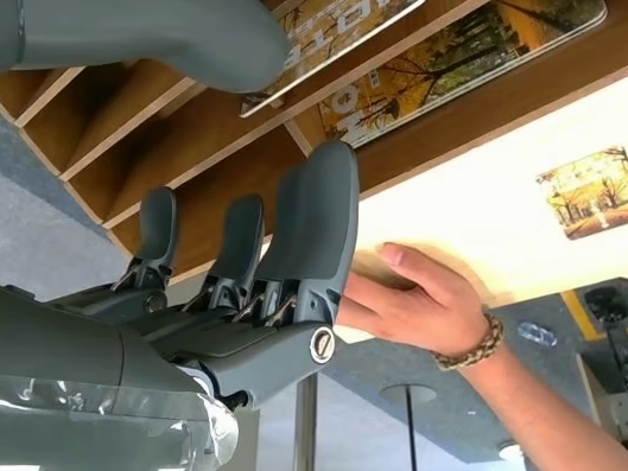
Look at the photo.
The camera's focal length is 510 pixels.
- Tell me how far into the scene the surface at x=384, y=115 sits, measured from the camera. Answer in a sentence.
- The camera sees the surface at x=384, y=115 at a depth of 0.164 m.
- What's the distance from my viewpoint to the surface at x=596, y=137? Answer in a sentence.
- The surface at x=596, y=137 appears at a camera distance of 0.348 m.
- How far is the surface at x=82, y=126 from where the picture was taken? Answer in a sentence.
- Along the camera's viewing axis, the surface at x=82, y=126 is 0.210 m out.
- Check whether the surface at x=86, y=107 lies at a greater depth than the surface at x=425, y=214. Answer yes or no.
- No
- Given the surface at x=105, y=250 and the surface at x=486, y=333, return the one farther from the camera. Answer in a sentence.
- Between the surface at x=486, y=333 and the surface at x=105, y=250, the one that lies farther from the camera is the surface at x=105, y=250.
